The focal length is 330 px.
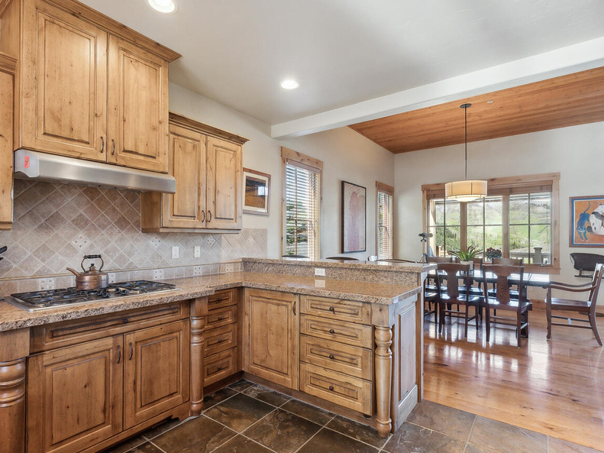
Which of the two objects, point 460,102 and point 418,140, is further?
point 418,140

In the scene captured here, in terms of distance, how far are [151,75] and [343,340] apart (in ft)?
7.78

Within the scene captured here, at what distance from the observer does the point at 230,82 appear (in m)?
3.07

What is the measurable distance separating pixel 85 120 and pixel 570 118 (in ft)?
21.9

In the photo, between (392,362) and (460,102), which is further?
(460,102)

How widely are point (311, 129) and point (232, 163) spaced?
1.22m

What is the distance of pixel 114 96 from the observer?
7.27 ft

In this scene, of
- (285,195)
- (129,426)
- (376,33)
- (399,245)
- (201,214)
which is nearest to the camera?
(129,426)

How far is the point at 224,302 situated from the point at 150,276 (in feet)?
2.25

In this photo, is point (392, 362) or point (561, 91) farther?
point (561, 91)

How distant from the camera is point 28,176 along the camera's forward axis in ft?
5.83

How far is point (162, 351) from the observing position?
2.13 m

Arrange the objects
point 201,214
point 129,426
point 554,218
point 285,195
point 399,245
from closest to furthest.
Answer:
1. point 129,426
2. point 201,214
3. point 285,195
4. point 554,218
5. point 399,245

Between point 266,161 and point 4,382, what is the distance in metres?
3.21

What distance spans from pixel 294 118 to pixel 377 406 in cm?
312

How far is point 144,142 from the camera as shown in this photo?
2.37m

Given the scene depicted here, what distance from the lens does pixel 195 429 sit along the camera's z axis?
2151 mm

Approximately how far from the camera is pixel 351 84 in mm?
3151

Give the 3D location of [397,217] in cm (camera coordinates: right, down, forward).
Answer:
(214, -20, 757)

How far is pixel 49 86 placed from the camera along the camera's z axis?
1898 millimetres

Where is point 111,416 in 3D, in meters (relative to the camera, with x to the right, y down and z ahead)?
(-1.12, 1.12, 1.87)

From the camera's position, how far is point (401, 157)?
24.9ft

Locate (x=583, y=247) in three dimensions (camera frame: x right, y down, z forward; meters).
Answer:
(4.81, 0.37, 5.89)
